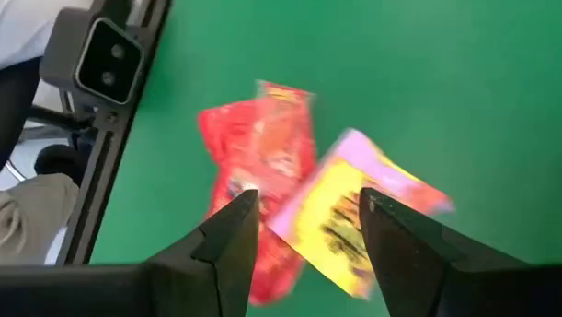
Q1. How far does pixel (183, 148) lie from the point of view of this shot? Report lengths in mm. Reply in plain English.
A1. 209 mm, roughly.

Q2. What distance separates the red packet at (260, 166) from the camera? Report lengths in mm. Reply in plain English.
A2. Approximately 185 mm.

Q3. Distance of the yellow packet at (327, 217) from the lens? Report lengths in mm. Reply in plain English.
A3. I'd estimate 182 mm.

